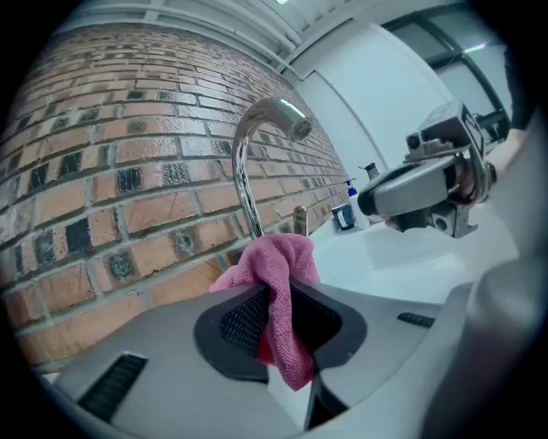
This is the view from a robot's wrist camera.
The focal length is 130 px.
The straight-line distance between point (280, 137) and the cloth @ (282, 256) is 51.7 centimeters.
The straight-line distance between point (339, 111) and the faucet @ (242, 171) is 156.8 centimeters.
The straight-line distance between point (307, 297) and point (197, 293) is 17.9 centimeters.
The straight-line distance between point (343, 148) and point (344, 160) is 12.9 centimeters.
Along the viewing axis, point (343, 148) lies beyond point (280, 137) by 69.6 centimeters.
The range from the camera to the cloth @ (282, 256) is 10.5 centimeters.
